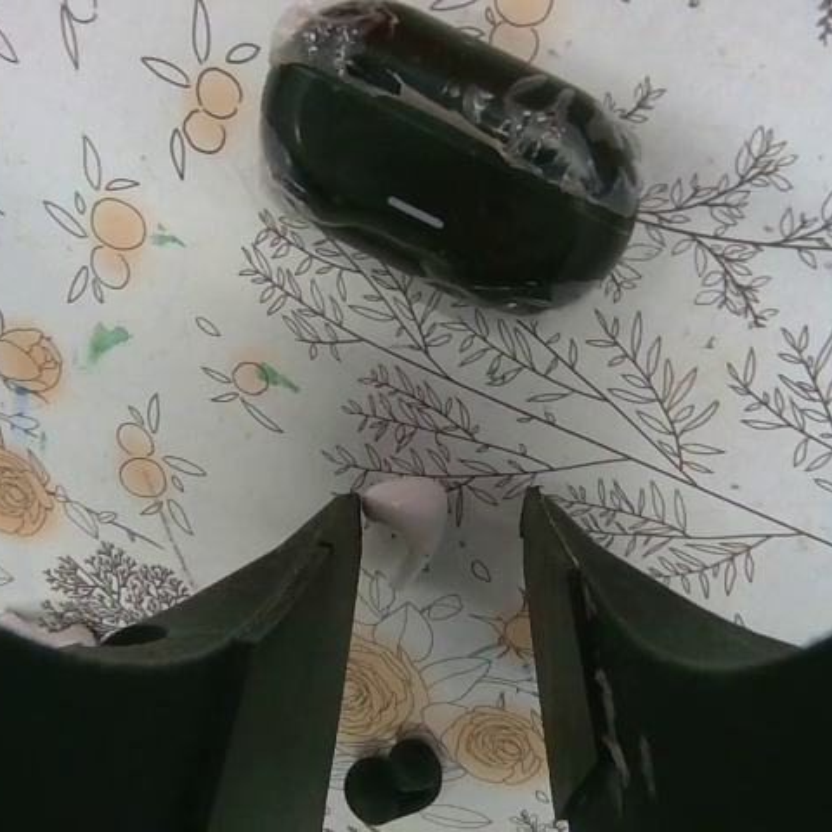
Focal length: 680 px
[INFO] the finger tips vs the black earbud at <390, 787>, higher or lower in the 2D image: higher
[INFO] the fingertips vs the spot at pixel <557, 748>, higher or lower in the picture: higher
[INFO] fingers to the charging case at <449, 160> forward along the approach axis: 1.9 cm
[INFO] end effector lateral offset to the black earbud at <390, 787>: 1.4 cm left
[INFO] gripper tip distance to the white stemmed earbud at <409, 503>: 0.8 cm
